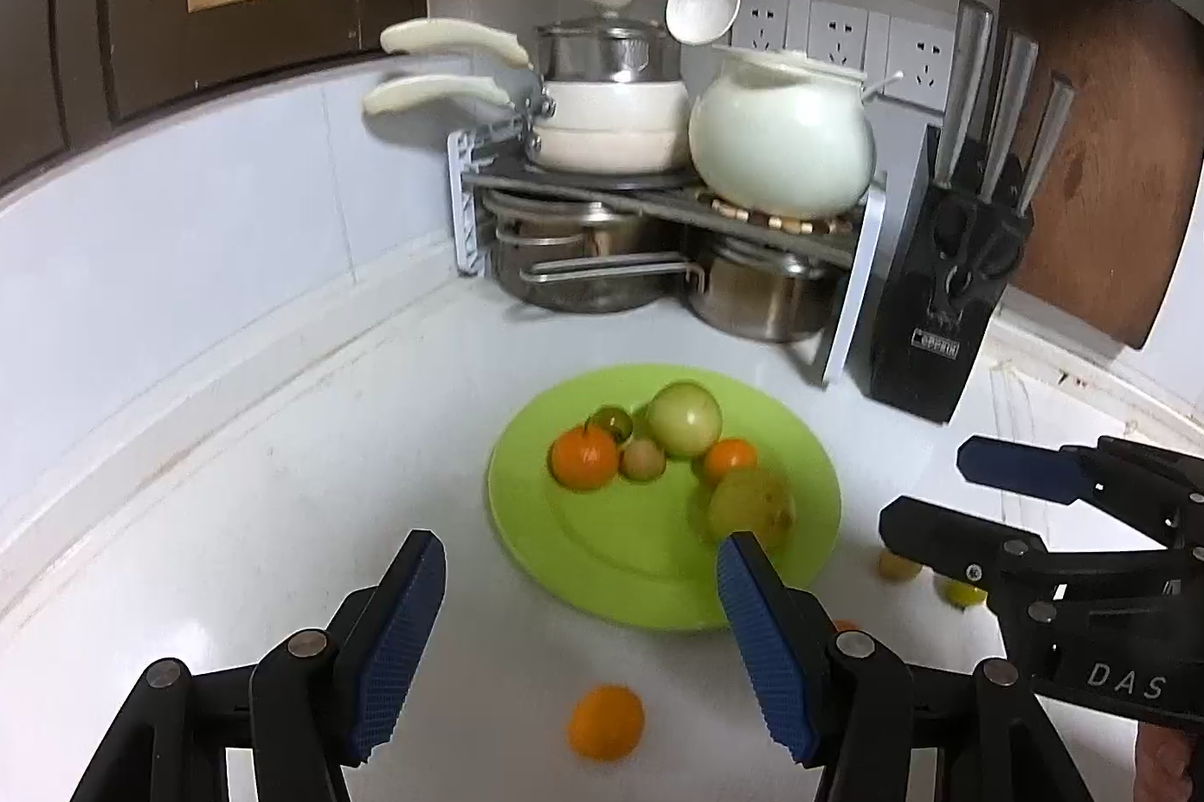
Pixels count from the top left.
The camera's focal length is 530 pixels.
Query: If y increases upward from the bottom of the image, is the y of the wall socket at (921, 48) minus the y of the black knife block at (955, 267) positive or negative?
Result: Positive
Query: Which side should I shove the wall socket from, left or right, so it slides out of the frame across the closer side edge?
Result: Left
Query: Which sideways nudge to the small fruit at (584, 458) is the risky one with the wall socket nearby, left or right from the camera's view?
Result: Right
Query: From the camera's view, to catch the small fruit at (584, 458) before it topples sideways into the black knife block at (955, 267), put the support on its right or left side?
Result: Right
